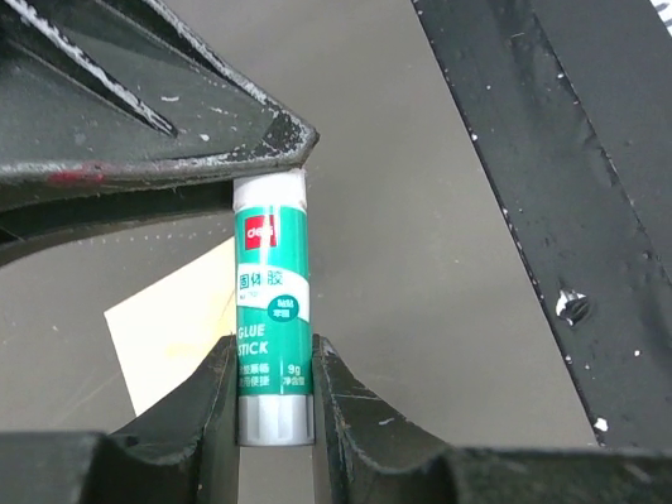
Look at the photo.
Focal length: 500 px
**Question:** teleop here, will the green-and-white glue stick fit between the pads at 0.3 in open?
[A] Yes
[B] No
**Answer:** B

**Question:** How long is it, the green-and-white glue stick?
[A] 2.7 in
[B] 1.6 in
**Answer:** A

